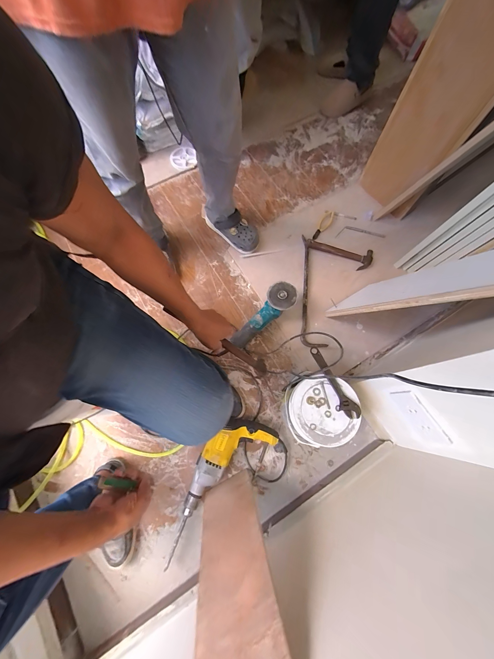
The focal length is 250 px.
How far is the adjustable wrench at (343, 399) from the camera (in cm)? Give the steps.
Edge pixels: (310, 350), (358, 418)
Real span across the view: about 21.5 cm
Apparent span = sqrt((358 - 310)^2 + (418 - 350)^2) = 83 px
Distance from the camera = focal length * real span / apparent span = 250 * 21.5 / 83 = 64.8 cm
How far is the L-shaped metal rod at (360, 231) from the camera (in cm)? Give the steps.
Edge pixels: (337, 233), (385, 235)
Real span across the view: about 19.7 cm
Apparent span = sqrt((385 - 337)^2 + (235 - 233)^2) = 48 px
Distance from the camera = focal length * real span / apparent span = 250 * 19.7 / 48 = 102.6 cm
